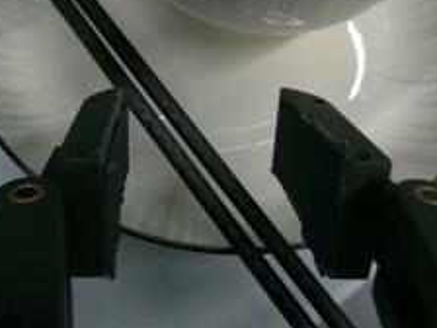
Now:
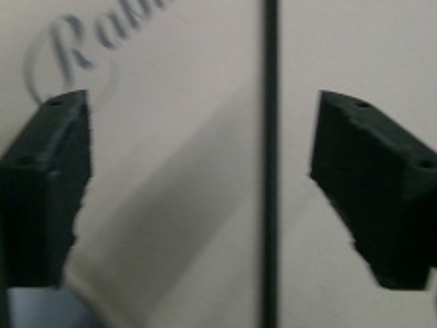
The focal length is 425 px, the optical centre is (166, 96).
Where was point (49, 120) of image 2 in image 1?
on the gripper
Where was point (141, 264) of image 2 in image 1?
out of view
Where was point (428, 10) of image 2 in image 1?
out of view
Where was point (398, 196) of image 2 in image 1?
on the gripper
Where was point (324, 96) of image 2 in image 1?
on the gripper
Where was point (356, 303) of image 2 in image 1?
out of view
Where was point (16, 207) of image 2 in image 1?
on the gripper
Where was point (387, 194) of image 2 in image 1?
on the gripper
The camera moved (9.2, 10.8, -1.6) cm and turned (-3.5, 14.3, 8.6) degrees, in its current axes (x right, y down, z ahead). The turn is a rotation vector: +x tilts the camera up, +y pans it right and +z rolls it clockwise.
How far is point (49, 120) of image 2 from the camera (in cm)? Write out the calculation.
In image 1: it moves with the camera, so can't triangulate
Depth ~ 8.5 cm
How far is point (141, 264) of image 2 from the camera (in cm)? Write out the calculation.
In image 1: out of view, so can't triangulate
Depth ~ 12.4 cm
